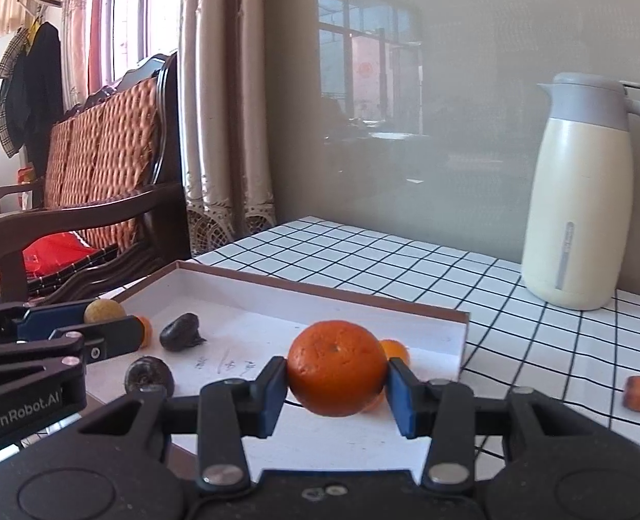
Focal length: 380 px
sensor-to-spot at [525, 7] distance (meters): 0.406
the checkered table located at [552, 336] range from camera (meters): 0.341
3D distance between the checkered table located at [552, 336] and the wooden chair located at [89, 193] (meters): 1.380
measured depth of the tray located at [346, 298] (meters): 0.357
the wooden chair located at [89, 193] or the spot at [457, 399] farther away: wooden chair located at [89, 193]
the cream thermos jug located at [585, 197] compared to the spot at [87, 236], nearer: cream thermos jug located at [585, 197]
